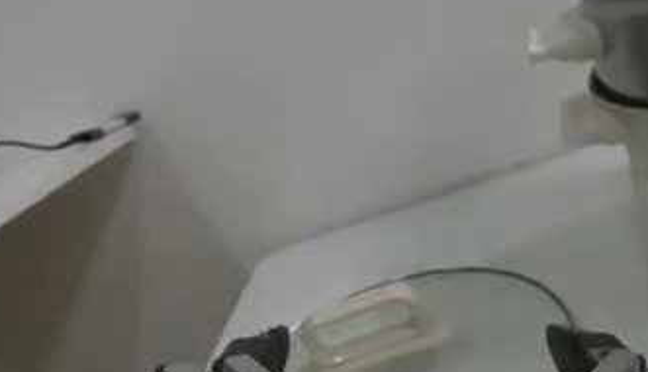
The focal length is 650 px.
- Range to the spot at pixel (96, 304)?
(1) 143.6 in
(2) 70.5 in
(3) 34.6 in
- (3)
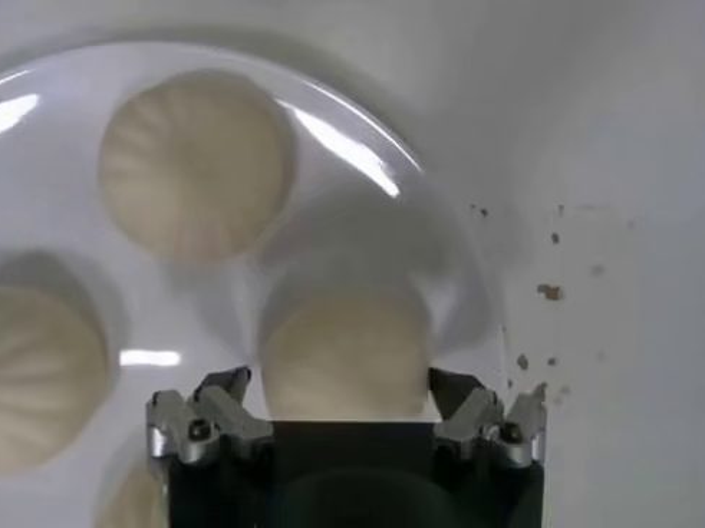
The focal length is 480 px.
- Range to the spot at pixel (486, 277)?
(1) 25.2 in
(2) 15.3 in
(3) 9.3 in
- (3)
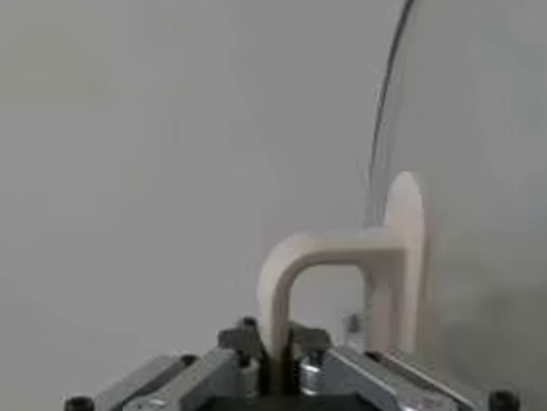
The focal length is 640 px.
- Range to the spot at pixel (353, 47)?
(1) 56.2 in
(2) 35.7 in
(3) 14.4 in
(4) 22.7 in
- (4)
